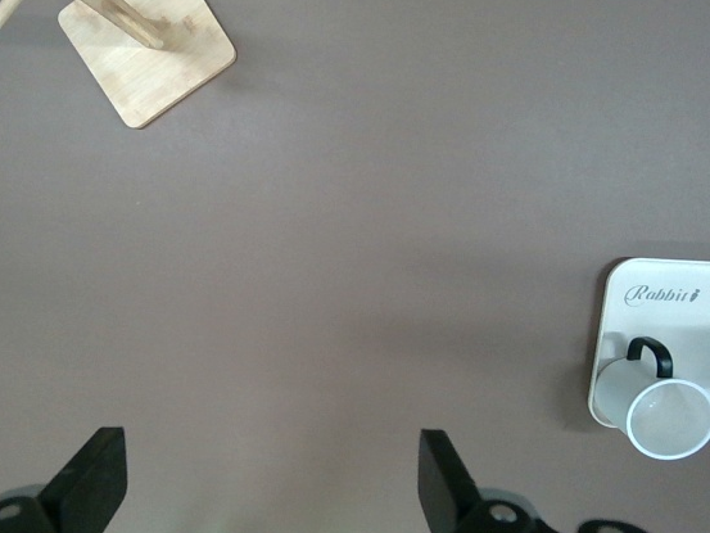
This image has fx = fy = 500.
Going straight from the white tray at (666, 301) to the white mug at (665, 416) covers 14.4 centimeters.
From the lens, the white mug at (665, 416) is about 61.1 centimeters away.
